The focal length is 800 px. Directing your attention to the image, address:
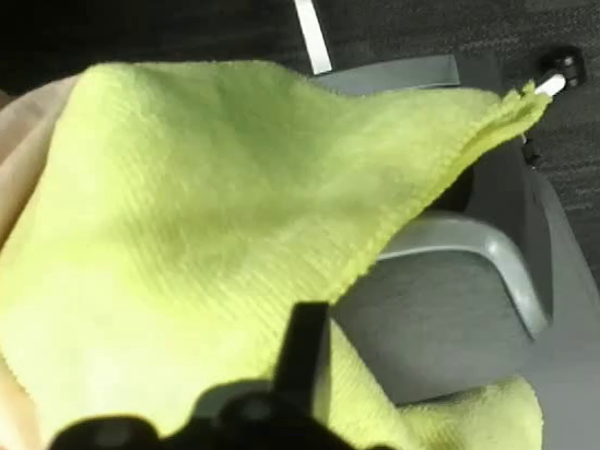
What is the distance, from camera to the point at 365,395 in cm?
21.8

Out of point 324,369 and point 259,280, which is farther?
point 259,280

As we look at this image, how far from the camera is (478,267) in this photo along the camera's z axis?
0.670 feet

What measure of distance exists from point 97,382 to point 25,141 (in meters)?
0.118

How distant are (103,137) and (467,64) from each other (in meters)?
0.570

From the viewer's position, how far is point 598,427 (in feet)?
2.778

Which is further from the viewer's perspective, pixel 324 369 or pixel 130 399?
pixel 130 399

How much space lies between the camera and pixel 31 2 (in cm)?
131.9

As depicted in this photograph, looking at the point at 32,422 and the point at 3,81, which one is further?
the point at 3,81

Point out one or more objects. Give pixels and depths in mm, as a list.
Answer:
- yellow towel (185, 205): 198 mm

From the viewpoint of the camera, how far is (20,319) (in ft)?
0.720

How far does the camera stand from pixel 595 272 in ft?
4.531

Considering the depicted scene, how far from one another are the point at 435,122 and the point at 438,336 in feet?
0.196

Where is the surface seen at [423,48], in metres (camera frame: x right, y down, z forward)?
(0.199, -0.284, 1.271)

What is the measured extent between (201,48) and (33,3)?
26.7cm

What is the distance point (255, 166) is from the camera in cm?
21.3

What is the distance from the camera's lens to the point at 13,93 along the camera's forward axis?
1.381 meters

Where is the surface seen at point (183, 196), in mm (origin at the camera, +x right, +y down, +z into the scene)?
(-28, -7, 199)
